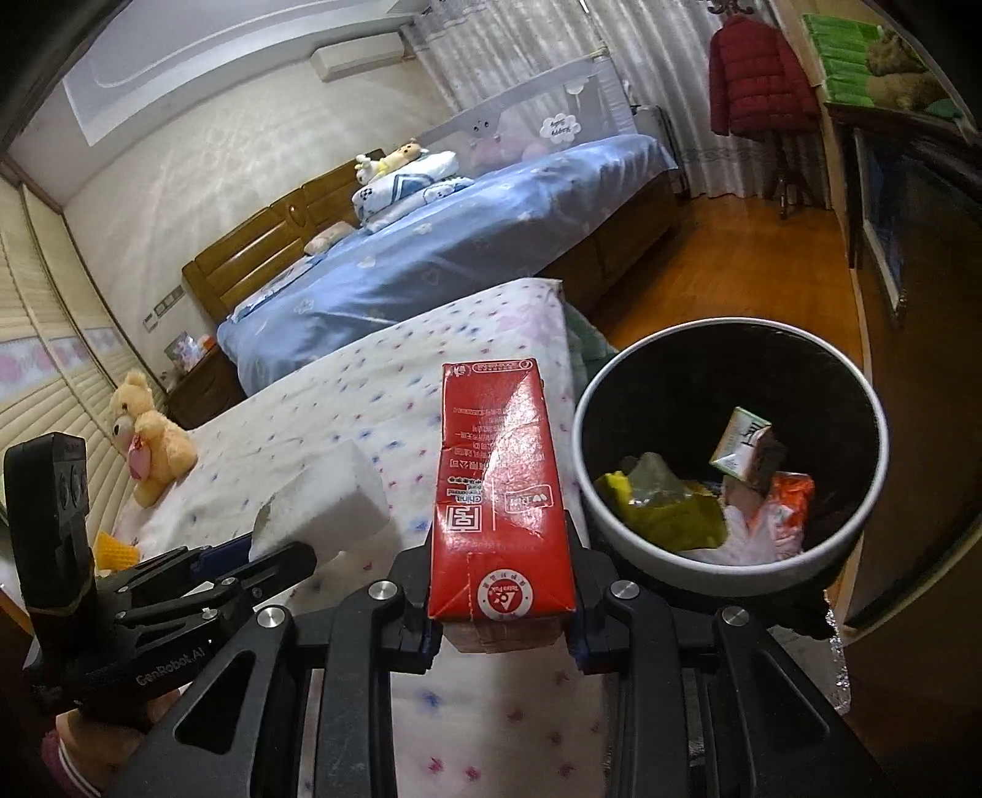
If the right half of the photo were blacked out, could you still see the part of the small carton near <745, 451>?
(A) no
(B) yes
(A)
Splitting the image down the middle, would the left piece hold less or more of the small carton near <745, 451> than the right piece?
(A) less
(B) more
(A)
